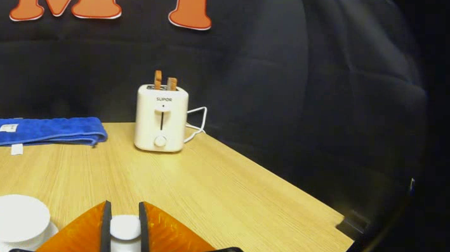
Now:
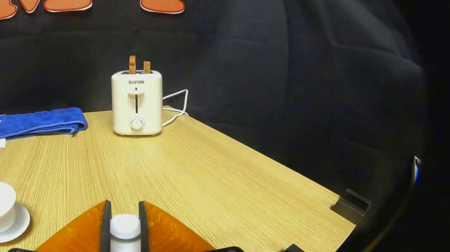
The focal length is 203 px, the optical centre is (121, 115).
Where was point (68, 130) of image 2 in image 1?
[89, 141]
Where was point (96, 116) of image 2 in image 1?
[115, 127]
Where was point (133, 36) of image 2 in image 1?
[159, 49]
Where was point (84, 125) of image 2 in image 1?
[104, 137]
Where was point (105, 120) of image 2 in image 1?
[125, 133]
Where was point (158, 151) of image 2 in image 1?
[180, 169]
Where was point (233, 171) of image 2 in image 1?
[252, 192]
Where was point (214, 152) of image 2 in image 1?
[234, 172]
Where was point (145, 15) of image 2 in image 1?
[172, 29]
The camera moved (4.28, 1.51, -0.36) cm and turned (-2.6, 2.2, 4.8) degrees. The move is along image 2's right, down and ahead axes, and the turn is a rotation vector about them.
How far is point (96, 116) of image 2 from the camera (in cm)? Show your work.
Match in image 1: (115, 127)
Lens distortion: small
Without the rotation = (115, 127) rotated by (2.6, -2.2, -4.8) degrees = (108, 119)
Shift in x = 108 - 96 = 12 px
Pixels from centre = 108 - 121 = -13 px
Depth = (focal length * move right - pixels from centre * move ahead) / shift = (203 * 4.28 - (-13) * (-0.36)) / 12 = (868.84 - 4.68) / 12 = 864.16 / 12 = 72.0 cm
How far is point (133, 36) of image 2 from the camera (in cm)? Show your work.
Match in image 1: (159, 49)
Lens distortion: too large to triangulate
Estimated depth ~ 69.7 cm
